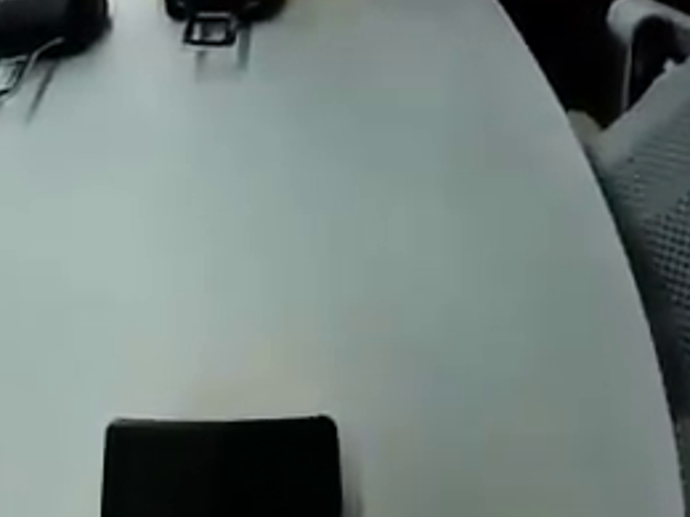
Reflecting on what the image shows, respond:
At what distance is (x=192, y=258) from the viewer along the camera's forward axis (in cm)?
16.1

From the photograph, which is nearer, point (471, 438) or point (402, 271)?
point (471, 438)

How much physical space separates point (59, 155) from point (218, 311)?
88 mm

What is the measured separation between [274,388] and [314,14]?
18.2cm

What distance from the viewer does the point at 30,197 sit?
6.56 inches

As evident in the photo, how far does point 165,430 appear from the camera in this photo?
0.332 feet

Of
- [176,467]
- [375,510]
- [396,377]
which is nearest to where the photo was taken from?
[176,467]

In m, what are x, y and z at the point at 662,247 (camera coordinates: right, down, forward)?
(0.130, -0.011, 0.205)

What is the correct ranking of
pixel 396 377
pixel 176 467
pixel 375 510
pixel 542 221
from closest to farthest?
pixel 176 467 → pixel 375 510 → pixel 396 377 → pixel 542 221

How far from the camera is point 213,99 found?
20.3 centimetres

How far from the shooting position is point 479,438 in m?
0.14

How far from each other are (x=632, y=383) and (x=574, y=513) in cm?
4.9

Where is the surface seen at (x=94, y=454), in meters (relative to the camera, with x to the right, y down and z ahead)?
(-0.062, 0.048, 0.123)

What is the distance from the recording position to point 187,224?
168mm

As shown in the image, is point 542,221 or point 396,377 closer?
point 396,377

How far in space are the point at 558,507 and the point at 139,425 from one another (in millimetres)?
112

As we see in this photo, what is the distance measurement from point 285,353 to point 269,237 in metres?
0.04

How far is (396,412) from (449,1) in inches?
8.93

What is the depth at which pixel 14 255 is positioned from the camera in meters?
0.15

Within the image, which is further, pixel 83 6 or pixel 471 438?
pixel 83 6

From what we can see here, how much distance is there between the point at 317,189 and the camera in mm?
183

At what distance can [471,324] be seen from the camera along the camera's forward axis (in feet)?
0.53

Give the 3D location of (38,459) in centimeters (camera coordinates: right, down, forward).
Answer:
(-7.7, 5.0, 12.0)
